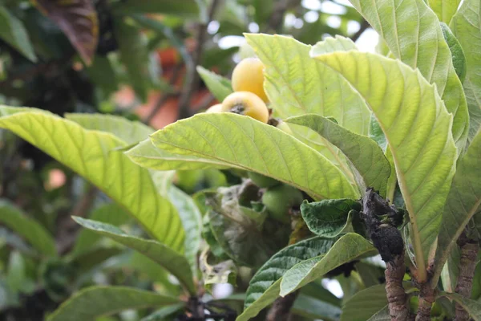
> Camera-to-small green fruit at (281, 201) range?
The small green fruit at (281, 201) sits about 0.777 meters away.
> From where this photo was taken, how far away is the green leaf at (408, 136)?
I'd estimate 0.662 meters.
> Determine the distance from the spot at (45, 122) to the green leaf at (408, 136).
About 0.334 meters apart.
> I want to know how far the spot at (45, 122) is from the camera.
0.821 meters or so.
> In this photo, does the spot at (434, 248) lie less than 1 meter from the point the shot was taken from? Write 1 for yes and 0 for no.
1
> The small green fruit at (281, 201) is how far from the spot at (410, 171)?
Roughly 0.137 meters.
